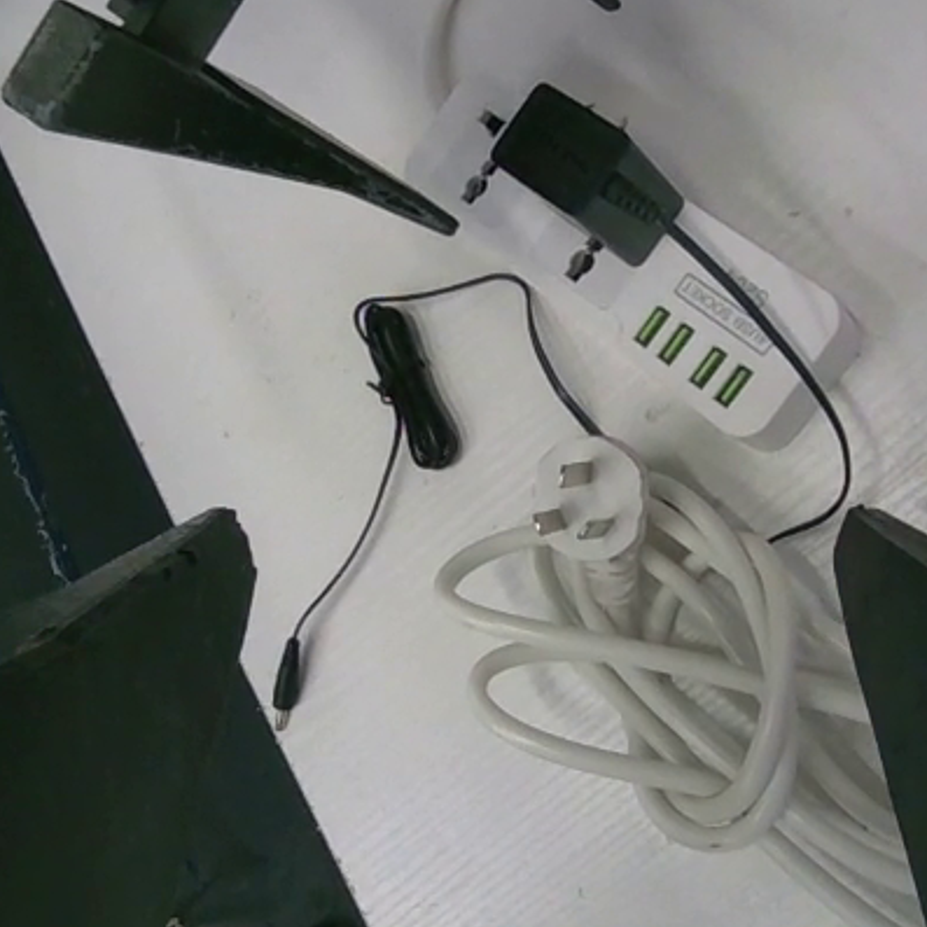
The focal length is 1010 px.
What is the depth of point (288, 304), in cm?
39.9
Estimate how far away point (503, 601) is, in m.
0.34
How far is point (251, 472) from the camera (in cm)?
39.4
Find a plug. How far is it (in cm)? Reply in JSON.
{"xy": [587, 166], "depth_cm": 26.2}
